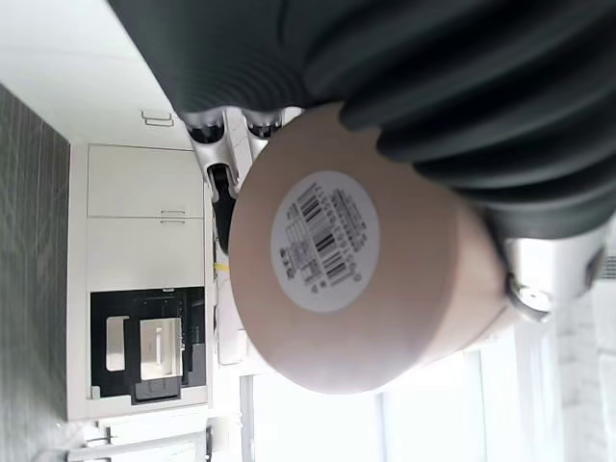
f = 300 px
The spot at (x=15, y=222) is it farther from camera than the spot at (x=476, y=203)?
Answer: yep
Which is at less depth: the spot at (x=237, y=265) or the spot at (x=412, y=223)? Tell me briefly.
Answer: The spot at (x=412, y=223) is nearer.
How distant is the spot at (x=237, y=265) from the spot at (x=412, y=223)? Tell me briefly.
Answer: 0.063 meters or so.
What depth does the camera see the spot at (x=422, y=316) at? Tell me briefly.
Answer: Somewhere near 0.066 meters.
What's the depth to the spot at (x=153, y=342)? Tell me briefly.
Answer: Roughly 1.437 meters from the viewpoint.
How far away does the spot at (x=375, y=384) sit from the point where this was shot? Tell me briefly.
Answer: It's roughly 0.072 meters from the lens.
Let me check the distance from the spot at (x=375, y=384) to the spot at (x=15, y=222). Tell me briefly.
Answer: It's about 1.625 meters.
